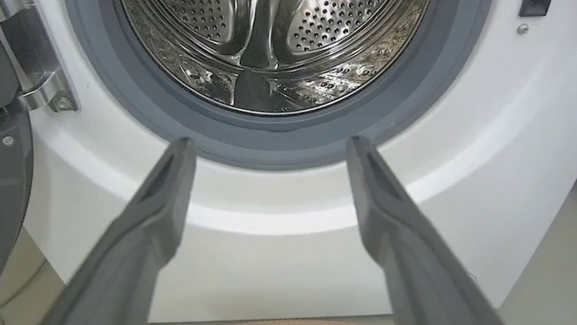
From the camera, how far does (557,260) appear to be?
2.192ft

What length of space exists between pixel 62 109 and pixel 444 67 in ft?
1.157

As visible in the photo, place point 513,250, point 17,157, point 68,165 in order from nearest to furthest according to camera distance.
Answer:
point 17,157 < point 68,165 < point 513,250

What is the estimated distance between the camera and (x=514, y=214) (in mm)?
435

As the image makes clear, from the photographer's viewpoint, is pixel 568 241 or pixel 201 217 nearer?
pixel 201 217

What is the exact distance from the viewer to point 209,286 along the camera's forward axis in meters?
0.517

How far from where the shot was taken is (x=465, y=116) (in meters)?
0.369

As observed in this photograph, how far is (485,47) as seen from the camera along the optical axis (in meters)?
0.322

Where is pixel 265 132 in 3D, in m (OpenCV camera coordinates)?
(-0.028, -0.033, 0.432)

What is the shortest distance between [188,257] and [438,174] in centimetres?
30.7

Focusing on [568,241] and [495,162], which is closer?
[495,162]

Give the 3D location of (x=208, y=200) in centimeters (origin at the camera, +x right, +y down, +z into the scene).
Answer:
(-9.3, 4.4, 43.6)

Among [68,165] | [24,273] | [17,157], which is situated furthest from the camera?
[24,273]

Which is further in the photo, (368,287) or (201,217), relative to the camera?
(368,287)

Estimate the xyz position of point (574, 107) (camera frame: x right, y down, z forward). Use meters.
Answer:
(0.257, -0.049, 0.338)

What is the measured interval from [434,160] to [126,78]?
0.317 m

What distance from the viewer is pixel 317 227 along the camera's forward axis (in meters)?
0.443

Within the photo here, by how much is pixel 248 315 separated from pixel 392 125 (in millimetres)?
368

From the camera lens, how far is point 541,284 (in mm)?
638

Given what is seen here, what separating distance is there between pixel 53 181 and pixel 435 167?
39.9 cm

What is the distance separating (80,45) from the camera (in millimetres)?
310

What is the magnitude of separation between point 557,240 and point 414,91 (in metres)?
0.545

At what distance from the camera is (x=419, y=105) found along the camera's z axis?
0.355 meters
